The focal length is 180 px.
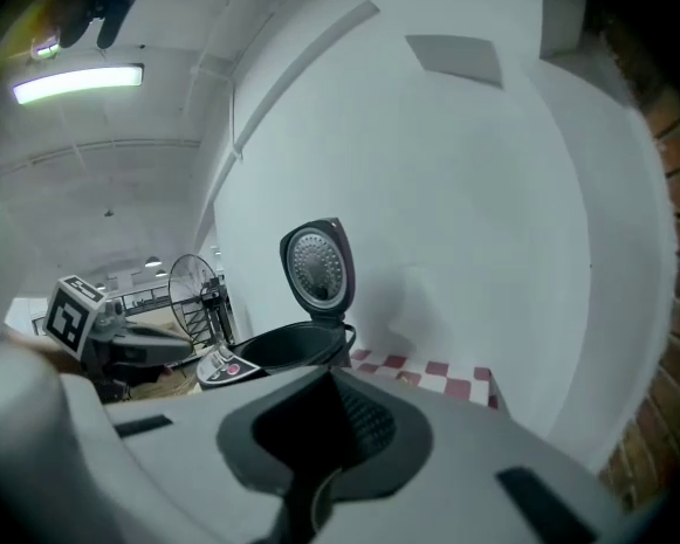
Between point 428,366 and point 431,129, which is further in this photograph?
point 428,366

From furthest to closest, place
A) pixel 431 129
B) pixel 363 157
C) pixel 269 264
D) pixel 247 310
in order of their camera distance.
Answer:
pixel 247 310, pixel 269 264, pixel 363 157, pixel 431 129

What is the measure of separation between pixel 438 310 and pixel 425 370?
182 mm

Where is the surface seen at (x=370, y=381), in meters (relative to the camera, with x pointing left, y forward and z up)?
(-0.017, 0.086, -0.060)

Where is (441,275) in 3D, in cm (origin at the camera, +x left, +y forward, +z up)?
(-27.7, 44.5, -0.7)

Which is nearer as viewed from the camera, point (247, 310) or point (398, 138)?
point (398, 138)

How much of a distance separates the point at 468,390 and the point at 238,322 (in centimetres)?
207.8

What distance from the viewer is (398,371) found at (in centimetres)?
47.8

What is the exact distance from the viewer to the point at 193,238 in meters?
3.191

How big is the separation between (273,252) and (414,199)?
801 millimetres

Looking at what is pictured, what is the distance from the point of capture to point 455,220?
0.401m

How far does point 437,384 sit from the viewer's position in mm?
382

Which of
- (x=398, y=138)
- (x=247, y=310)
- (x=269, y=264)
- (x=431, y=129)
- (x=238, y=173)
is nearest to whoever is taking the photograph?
(x=431, y=129)

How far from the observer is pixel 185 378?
167.7 cm

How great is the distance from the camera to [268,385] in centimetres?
7.3

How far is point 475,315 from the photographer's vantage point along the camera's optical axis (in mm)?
394

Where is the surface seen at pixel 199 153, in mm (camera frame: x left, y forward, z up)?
(2171, 2022, 1906)

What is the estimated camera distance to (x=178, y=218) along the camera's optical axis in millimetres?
3053

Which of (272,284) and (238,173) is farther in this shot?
(238,173)

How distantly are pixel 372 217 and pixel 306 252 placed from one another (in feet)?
0.795

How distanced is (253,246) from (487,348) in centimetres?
133.4

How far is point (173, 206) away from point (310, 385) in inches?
186.20

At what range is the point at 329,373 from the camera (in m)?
0.095
